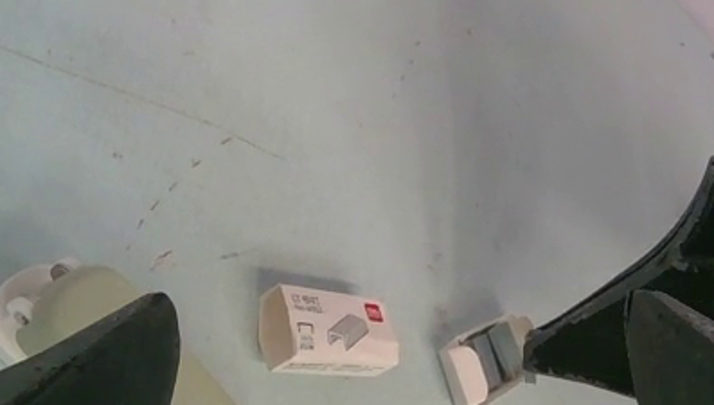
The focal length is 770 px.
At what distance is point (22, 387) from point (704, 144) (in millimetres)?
738

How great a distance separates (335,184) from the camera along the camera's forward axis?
35.2 centimetres

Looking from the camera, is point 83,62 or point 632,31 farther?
point 632,31

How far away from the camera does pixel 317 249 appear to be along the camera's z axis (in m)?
0.33

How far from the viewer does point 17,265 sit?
243 mm

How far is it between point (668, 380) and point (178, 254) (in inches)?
7.82

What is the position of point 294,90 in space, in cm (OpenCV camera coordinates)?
(-2.8, -5.0, 35.0)

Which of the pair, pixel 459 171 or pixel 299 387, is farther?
pixel 459 171

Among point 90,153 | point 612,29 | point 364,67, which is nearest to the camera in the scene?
point 90,153

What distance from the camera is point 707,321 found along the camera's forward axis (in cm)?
11.8

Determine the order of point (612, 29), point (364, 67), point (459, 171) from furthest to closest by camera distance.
point (612, 29)
point (459, 171)
point (364, 67)

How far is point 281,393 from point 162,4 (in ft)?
0.52

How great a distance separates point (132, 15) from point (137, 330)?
20.0 cm

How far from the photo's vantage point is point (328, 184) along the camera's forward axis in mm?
348

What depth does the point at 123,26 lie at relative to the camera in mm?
296

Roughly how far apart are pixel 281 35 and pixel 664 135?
0.43m

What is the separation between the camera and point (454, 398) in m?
0.36

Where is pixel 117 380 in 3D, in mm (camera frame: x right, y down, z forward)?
(-37, 27, 121)

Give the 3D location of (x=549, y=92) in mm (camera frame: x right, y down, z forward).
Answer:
(133, -76, 526)

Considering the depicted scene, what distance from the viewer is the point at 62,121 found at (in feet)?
0.88

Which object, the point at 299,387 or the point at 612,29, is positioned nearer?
the point at 299,387

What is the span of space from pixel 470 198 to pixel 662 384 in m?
0.30

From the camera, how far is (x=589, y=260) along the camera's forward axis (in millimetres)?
500
